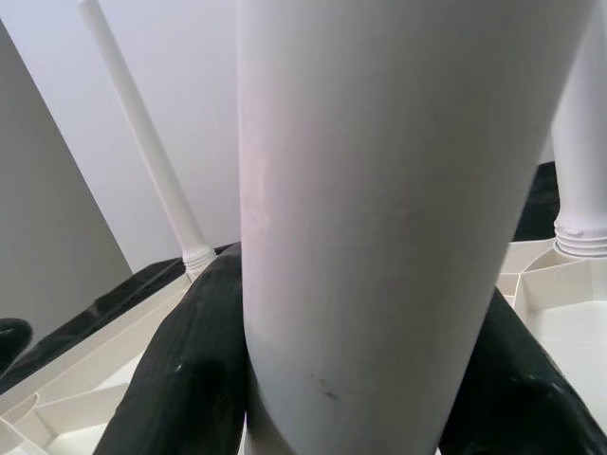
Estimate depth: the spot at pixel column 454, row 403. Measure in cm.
Maybe 6.1cm.
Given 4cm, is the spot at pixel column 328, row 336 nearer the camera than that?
nope
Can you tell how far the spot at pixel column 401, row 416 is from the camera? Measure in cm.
Somewhere near 5.7cm.
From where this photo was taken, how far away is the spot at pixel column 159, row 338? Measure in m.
Its depth is about 0.061m.
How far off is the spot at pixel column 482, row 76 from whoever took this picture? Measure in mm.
It's roughly 44mm from the lens.
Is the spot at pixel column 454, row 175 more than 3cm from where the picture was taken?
yep
